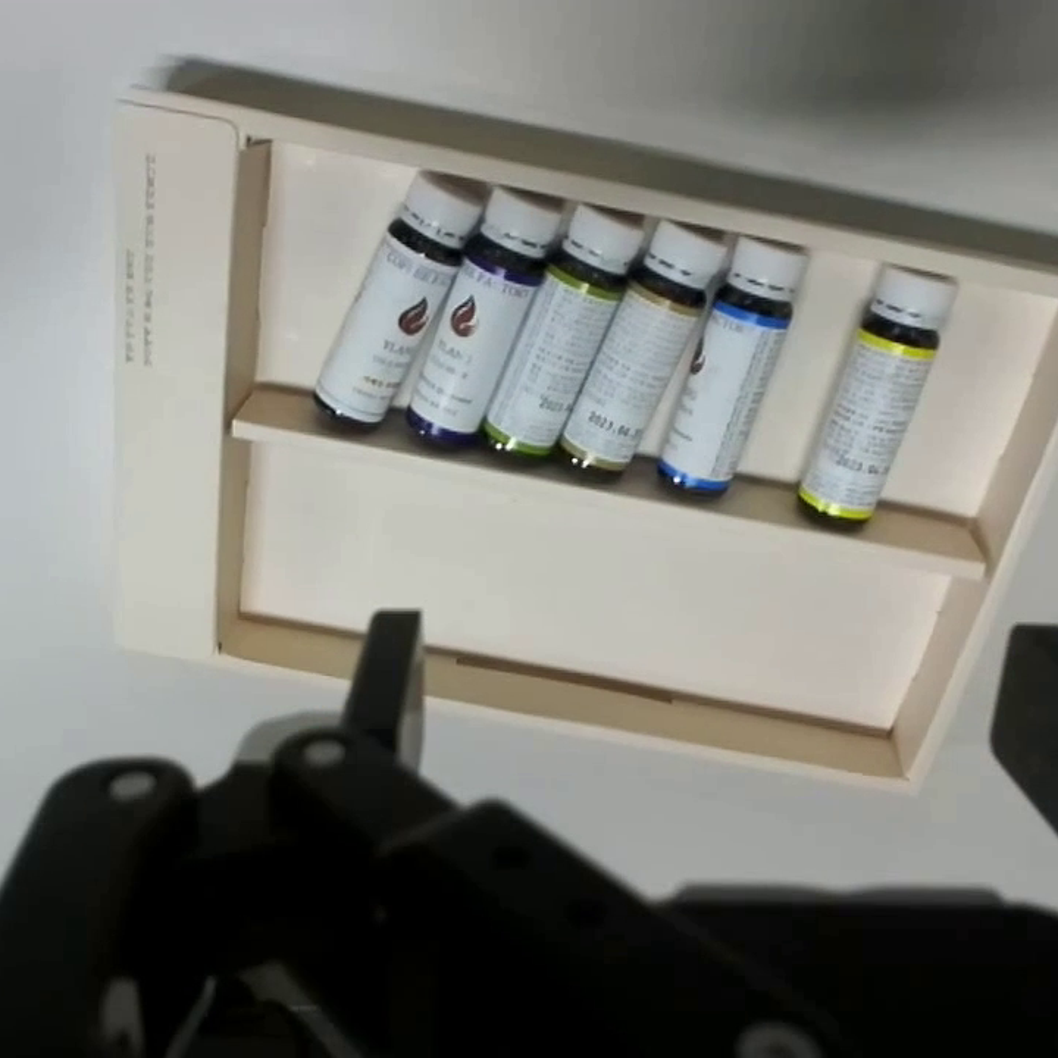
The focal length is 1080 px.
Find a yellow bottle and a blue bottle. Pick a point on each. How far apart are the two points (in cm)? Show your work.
Yellow bottle: pixel (872, 419), depth ≈ 32.5 cm
Blue bottle: pixel (733, 368), depth ≈ 32.1 cm
Gap across the image ≈ 4.5 cm
Depth gap = 32.5 − 32.1 = 0.4 cm
Straight-line distance = √(gap across the image² + depth gap²) = √(4.5² + 0.4²) = 4.5 cm
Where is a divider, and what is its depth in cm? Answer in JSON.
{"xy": [913, 540], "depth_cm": 34.8}
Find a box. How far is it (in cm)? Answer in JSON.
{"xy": [569, 575], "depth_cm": 37.5}
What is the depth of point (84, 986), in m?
0.082
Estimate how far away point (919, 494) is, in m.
0.353
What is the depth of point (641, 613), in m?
0.379
